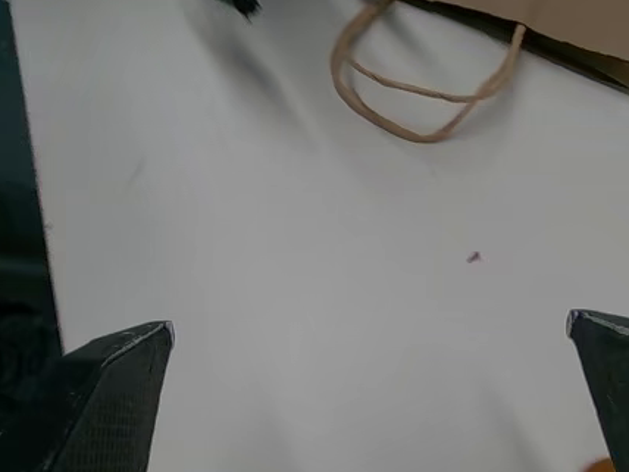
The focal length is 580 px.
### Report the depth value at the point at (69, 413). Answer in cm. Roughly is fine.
That's 7 cm.

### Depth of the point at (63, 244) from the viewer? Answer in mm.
About 240 mm from the camera.

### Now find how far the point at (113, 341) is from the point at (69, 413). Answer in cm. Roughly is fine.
Approximately 2 cm.

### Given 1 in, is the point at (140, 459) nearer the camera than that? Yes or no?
No.

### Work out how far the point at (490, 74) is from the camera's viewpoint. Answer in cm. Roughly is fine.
Around 28 cm.

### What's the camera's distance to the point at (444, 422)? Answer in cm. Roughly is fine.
It's 19 cm away.

